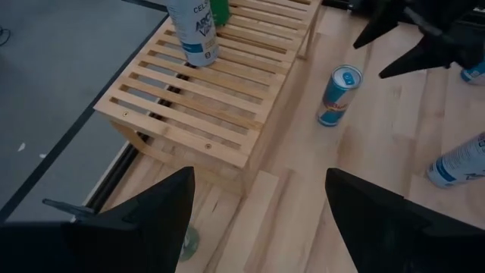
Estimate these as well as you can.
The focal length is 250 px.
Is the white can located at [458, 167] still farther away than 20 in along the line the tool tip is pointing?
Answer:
No
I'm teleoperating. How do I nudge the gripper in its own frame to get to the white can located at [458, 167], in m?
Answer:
Right: 0.339 m, down: 0.123 m, forward: 0.261 m
